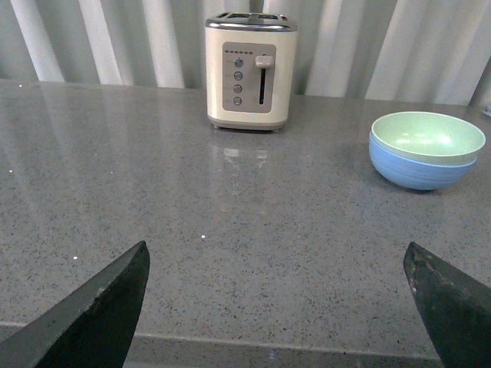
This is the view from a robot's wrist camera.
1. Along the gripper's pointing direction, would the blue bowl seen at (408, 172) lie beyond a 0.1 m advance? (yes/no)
yes
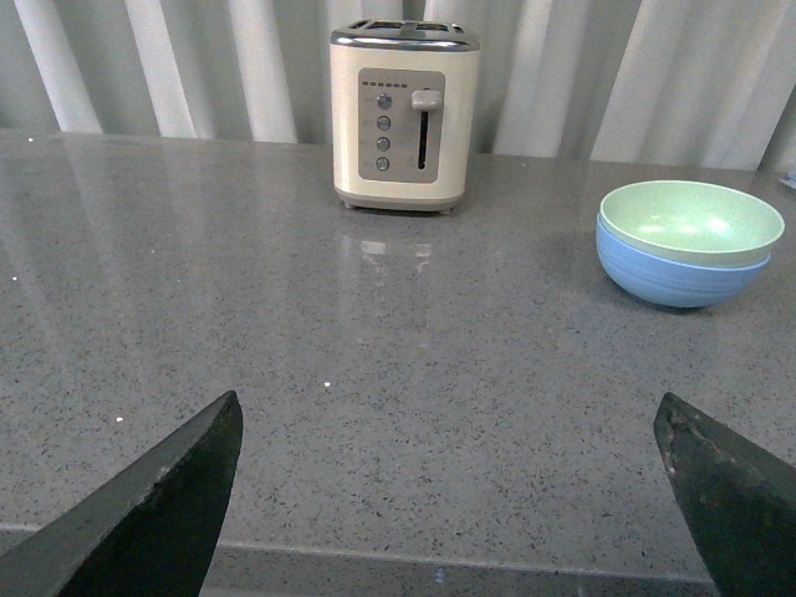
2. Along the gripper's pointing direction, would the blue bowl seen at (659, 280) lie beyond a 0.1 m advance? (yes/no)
yes
